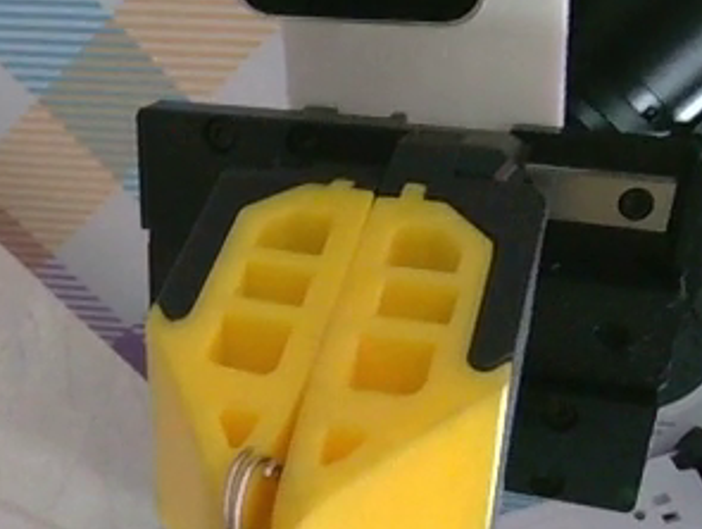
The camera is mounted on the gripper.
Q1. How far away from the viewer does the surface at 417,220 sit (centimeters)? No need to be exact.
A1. 14 centimeters

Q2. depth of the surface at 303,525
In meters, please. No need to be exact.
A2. 0.10 meters

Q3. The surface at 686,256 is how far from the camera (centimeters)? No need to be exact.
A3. 17 centimeters

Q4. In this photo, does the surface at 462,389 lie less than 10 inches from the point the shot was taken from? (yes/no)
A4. yes

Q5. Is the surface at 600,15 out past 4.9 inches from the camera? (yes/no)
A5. yes

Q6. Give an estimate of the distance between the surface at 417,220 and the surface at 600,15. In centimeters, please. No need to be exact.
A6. 11 centimeters

